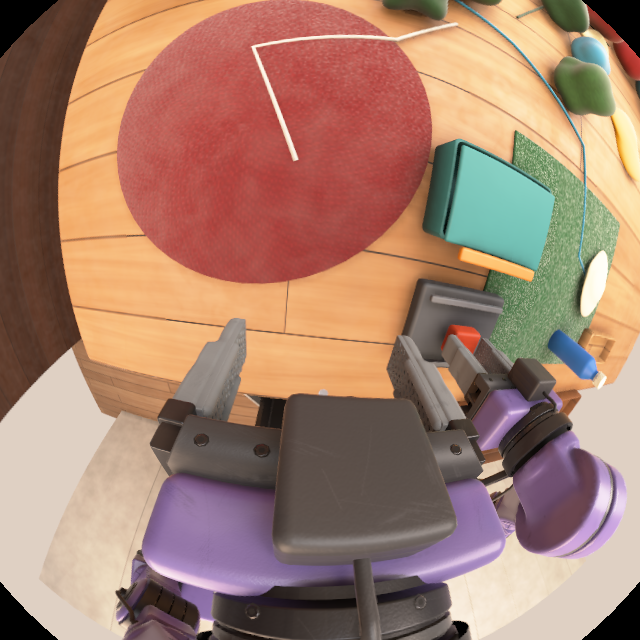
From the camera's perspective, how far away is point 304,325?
0.317 m

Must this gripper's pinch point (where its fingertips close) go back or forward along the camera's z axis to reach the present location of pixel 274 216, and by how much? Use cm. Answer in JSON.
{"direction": "forward", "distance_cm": 9.2}

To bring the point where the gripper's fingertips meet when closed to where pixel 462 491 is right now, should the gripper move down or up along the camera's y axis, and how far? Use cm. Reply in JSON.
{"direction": "down", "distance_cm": 3.2}

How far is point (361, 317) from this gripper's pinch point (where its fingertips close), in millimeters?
166

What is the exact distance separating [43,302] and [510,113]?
146.2cm

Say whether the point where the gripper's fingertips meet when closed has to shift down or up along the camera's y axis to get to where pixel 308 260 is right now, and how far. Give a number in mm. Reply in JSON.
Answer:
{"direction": "up", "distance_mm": 83}

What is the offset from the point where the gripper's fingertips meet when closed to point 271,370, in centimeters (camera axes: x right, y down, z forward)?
(-7.0, 5.6, 19.2)

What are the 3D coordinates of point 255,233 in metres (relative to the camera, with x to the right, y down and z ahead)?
(-0.071, -0.095, 0.257)

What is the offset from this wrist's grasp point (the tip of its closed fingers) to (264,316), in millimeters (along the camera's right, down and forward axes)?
(-71, -21, 153)

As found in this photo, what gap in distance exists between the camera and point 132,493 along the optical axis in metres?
0.969

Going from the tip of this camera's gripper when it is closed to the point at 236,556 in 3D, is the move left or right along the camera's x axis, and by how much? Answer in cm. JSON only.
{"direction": "left", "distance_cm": 1.8}

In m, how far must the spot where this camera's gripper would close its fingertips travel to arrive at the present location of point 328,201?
0.166

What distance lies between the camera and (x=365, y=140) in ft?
0.696

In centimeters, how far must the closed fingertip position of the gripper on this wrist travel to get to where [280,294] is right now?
15.5

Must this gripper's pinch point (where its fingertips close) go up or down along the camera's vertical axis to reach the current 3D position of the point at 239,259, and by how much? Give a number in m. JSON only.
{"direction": "up", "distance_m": 0.086}

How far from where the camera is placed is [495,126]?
192 mm

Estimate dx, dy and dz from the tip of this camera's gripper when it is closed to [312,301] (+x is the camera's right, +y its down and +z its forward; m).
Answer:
(-0.010, -0.039, 0.145)

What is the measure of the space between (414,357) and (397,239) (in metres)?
0.181

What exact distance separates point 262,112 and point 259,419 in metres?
0.941

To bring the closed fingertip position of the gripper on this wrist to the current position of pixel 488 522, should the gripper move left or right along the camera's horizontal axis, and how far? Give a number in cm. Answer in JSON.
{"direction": "right", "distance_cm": 4.5}
